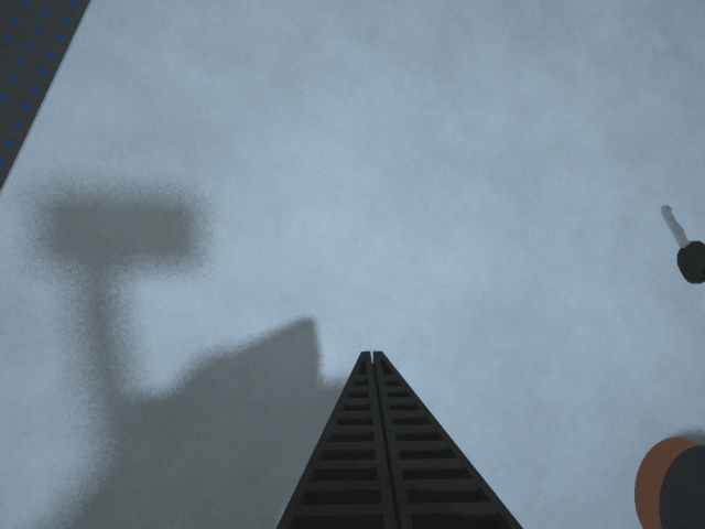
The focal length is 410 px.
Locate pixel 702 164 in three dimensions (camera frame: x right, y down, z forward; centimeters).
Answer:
(24.1, -6.9, 28.2)

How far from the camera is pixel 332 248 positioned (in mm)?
208

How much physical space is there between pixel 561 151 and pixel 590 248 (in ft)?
0.20

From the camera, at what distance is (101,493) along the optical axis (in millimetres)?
172

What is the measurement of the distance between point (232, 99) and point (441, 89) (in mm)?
116

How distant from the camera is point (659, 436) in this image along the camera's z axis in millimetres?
250

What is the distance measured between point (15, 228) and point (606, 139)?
0.32 m

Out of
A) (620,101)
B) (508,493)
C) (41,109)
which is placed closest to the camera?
(41,109)

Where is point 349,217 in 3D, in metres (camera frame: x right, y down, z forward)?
(-0.001, -0.024, 0.212)

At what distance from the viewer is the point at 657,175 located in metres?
0.27

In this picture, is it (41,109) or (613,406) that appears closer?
(41,109)

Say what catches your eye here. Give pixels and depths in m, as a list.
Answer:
- key [687, 251]: 0.267 m

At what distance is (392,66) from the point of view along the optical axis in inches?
8.93

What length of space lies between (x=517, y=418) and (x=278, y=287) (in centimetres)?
15.0

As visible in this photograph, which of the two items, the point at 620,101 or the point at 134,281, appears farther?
the point at 620,101

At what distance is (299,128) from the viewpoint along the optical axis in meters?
0.21

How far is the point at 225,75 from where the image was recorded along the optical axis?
0.663ft

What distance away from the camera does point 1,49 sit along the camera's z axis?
738 mm
